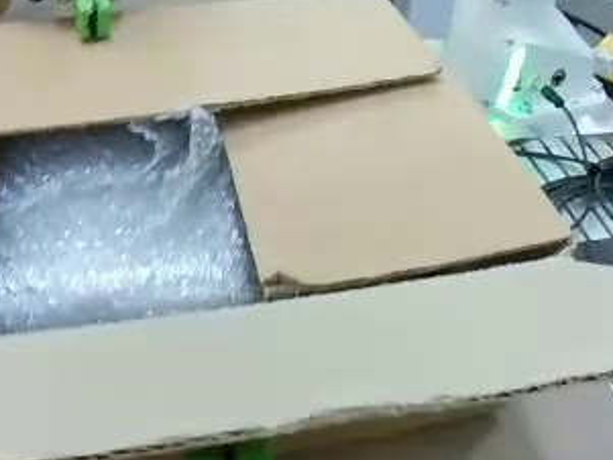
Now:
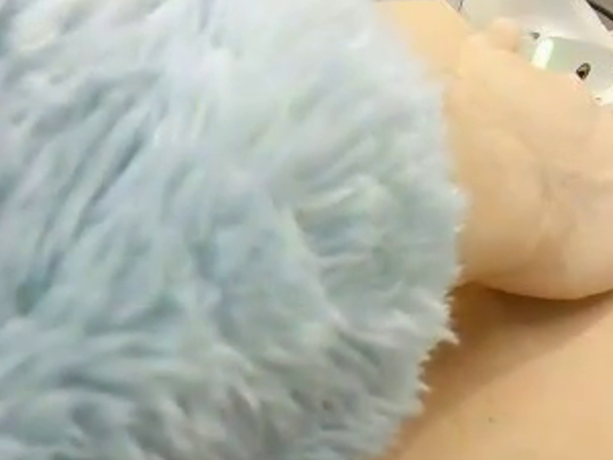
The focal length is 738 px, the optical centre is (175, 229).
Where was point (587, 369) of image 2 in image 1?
[416, 201]
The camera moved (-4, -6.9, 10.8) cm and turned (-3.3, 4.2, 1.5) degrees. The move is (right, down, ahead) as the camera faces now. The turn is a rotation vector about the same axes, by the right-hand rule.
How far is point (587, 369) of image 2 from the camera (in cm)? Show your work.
In image 1: (416, 201)
Lens distortion: too large to triangulate
Estimated depth ≈ 18.0 cm
